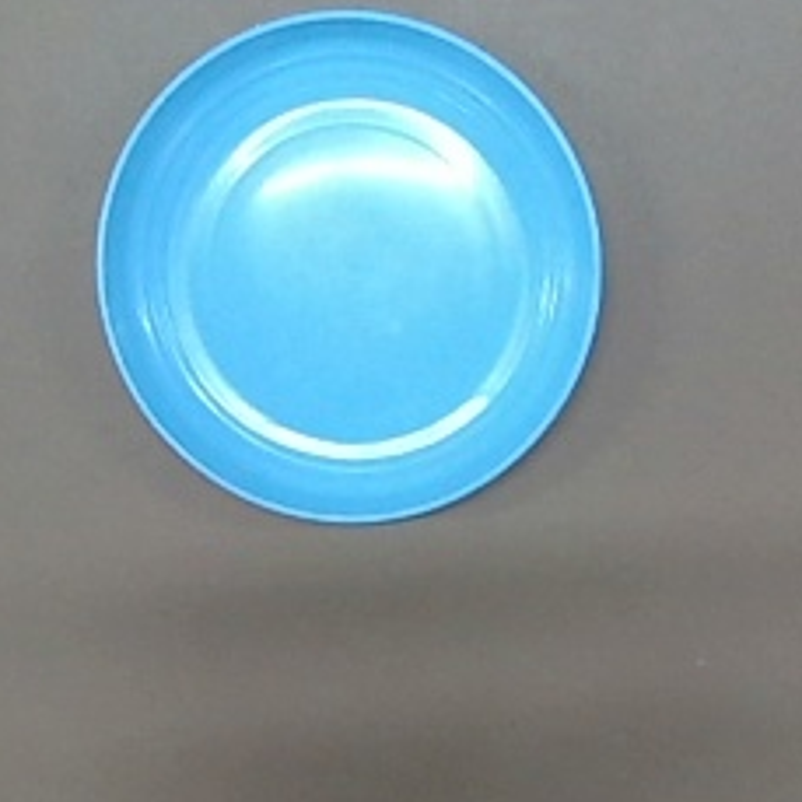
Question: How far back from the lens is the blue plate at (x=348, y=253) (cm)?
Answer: 54.5

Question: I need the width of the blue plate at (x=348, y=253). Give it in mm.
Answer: 196

